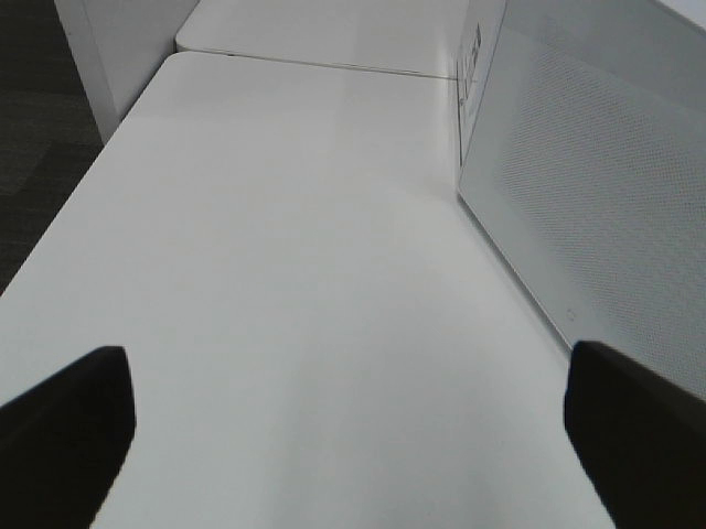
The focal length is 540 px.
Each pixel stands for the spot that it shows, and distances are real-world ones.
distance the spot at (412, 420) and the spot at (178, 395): Looks like 5.4in.
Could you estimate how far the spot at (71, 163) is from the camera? Its depth is about 64.6in.
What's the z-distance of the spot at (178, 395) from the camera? Looks like 12.5in.
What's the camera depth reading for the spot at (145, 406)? Approximately 12.3in.
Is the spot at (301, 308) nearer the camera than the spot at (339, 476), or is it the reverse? The closer one is the spot at (339, 476).
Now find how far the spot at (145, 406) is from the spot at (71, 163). Around 60.8in.
